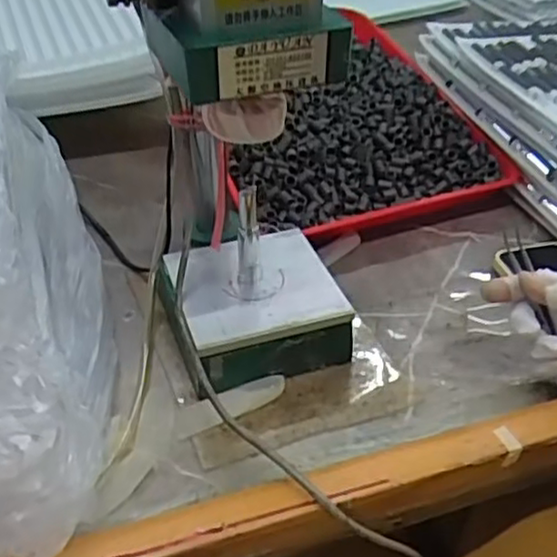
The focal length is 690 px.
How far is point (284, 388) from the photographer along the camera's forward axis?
0.51 m

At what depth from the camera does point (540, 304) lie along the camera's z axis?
0.49 metres

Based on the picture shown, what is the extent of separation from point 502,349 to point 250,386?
201mm

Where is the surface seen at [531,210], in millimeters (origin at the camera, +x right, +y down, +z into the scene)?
(251, -67, 686)

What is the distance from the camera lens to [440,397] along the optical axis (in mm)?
508

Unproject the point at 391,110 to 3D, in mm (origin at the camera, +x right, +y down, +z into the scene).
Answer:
(124, -183, 752)

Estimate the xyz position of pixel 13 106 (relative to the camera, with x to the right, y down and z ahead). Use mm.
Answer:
(-252, -164, 651)

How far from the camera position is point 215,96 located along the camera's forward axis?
383 mm

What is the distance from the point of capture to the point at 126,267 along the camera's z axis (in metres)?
0.63

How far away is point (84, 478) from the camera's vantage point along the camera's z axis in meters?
0.41

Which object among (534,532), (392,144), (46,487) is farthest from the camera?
(392,144)

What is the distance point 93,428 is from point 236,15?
269mm

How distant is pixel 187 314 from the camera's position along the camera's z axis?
0.51m

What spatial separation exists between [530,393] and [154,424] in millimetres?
276

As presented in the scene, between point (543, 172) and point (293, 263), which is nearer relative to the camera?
point (293, 263)

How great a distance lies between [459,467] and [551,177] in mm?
349

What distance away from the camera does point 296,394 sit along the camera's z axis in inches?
20.04

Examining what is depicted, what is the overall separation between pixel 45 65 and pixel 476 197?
0.46m

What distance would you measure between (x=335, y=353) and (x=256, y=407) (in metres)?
0.07

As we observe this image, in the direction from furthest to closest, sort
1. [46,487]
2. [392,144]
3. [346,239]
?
[392,144]
[346,239]
[46,487]

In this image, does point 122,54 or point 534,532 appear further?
point 122,54

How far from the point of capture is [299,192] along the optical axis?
0.66m

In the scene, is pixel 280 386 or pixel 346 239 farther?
pixel 346 239
